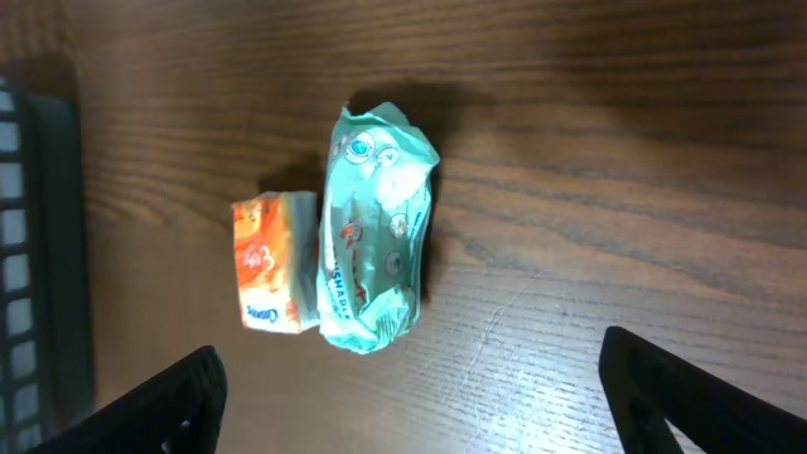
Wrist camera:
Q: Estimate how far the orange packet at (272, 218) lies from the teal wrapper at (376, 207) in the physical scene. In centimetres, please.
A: Close to 6.2 centimetres.
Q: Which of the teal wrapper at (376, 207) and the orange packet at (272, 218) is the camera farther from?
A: Looks like the orange packet.
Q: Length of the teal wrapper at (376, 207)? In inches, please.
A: Maybe 4.5 inches.
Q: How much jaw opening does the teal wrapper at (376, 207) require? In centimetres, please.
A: 4.8 centimetres or so.
